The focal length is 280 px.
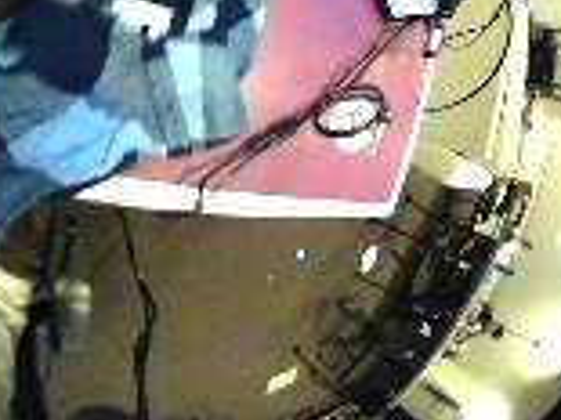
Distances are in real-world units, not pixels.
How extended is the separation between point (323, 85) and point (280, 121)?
0.077 meters

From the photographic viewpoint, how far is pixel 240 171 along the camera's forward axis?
29.9cm

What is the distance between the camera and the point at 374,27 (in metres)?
0.331

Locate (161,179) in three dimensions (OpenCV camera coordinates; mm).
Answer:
(-113, -25, 252)

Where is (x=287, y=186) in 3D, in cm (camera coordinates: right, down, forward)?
(0.9, -2.8, 34.7)

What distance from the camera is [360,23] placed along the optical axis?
1.027 ft

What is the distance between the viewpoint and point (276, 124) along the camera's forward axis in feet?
0.989

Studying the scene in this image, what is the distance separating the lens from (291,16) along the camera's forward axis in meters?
0.256

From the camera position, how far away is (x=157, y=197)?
0.258 m

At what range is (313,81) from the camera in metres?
0.306

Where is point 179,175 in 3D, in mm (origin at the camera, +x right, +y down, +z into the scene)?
(-98, -30, 261)

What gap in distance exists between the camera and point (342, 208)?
1.408 feet

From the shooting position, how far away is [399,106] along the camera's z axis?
42.6 cm
